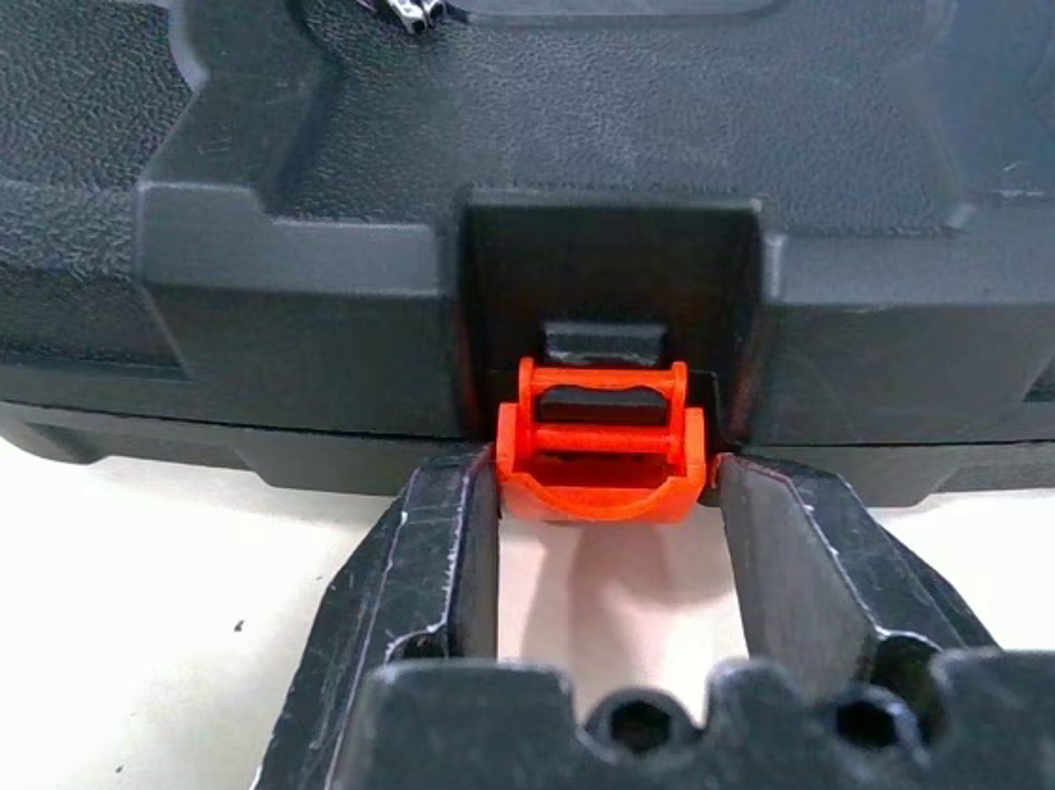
In this picture, how far from the camera is the small orange latch?
[A] 5.1 cm
[B] 10.0 cm
B
check: width of the small orange latch < 1.6 cm?
[A] No
[B] Yes
A
